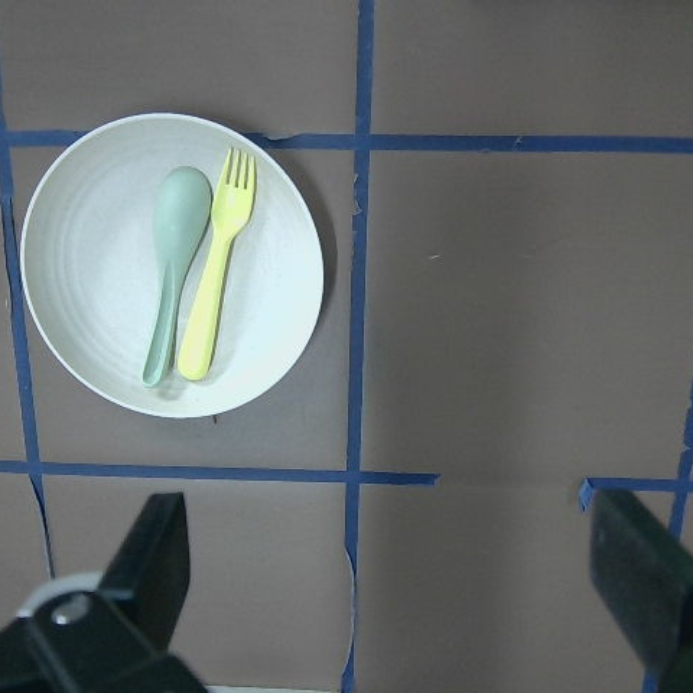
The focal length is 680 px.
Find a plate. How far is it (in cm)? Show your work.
Position in the image: (88, 266)
Edges: (20, 265), (322, 265)
Size in pixels = 322 - 20 = 302 px
Physical size ≈ 19.9 cm
Distance from the camera = focal length × physical size / size in pixels = 680 × 19.9 / 302 = 44.8 cm
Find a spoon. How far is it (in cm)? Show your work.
Position in the image: (185, 195)
Edges: (153, 385), (189, 167)
Size in pixels = √((189 - 153)² + (385 - 167)²) = 221 px
Physical size ≈ 15.0 cm
Distance from the camera = focal length × physical size / size in pixels = 680 × 15.0 / 221 = 46.2 cm
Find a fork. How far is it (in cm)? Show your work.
Position in the image: (233, 202)
Edges: (189, 378), (245, 154)
Size in pixels = √((245 - 189)² + (378 - 154)²) = 231 px
Physical size ≈ 15.7 cm
Distance from the camera = focal length × physical size / size in pixels = 680 × 15.7 / 231 = 46.2 cm
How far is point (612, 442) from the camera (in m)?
0.484
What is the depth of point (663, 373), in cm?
46.9
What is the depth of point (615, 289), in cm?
45.6
